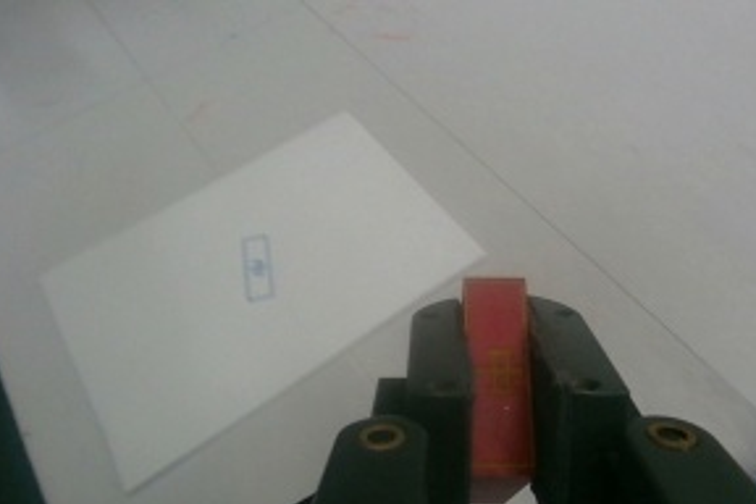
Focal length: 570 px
Depth check: which is nearer the camera, the red block or the white paper sheet? -> The red block is in front.
How long is the white paper sheet, measured along its longest visible side? -> 0.147 meters, roughly.
Determine the distance from the red block seen at [497, 316] to the white paper sheet seen at [206, 308]. -> Roughly 0.152 meters.
